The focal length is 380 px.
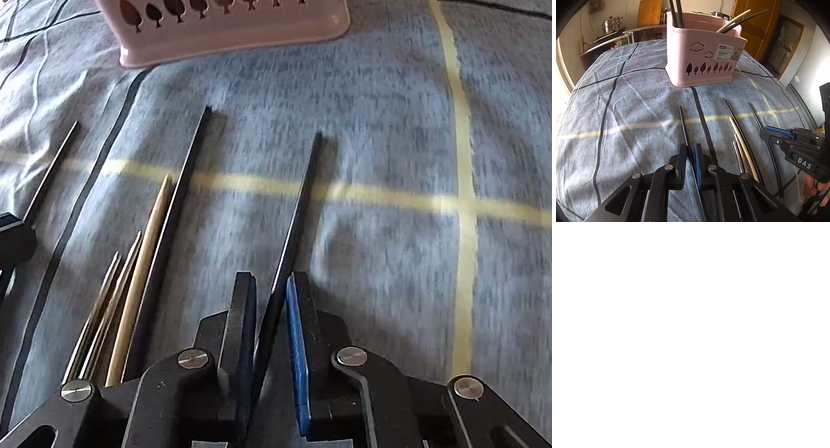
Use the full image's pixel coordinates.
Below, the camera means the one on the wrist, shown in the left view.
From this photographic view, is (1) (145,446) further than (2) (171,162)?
No

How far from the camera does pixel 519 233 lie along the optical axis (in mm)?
121

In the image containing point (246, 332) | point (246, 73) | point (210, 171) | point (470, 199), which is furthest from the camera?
point (246, 73)

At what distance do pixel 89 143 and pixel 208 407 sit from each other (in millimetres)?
166

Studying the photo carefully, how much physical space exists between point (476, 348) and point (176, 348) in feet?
0.342

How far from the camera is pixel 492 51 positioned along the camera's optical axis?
164mm

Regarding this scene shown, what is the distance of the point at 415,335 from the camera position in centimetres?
11.5

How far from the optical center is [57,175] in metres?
0.178

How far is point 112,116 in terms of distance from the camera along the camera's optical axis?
0.625 feet

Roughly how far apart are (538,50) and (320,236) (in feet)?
0.554

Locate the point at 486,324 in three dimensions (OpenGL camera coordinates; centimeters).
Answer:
(7.1, -3.6, -11.1)

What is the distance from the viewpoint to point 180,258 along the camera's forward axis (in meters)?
0.144

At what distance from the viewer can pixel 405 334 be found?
0.381ft

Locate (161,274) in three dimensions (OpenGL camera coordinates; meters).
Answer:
(-0.044, -0.020, -0.142)

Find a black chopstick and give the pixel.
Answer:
(187,178)

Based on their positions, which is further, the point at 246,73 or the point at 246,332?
the point at 246,73

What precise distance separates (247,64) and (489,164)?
131 millimetres

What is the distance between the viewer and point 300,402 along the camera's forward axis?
74 millimetres
